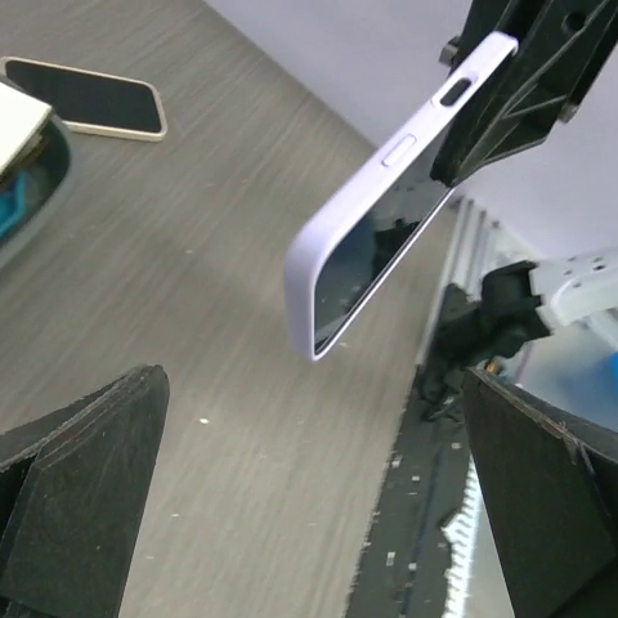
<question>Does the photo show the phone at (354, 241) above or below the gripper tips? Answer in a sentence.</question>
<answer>In the photo, the phone at (354, 241) is above the gripper tips.</answer>
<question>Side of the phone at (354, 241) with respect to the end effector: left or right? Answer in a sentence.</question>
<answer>Horizontally, the phone at (354, 241) is offset from the gripper to the right.</answer>
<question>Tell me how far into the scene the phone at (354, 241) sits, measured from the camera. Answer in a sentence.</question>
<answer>Seen from the camera, the phone at (354, 241) lies at a depth of 0.163 metres.</answer>
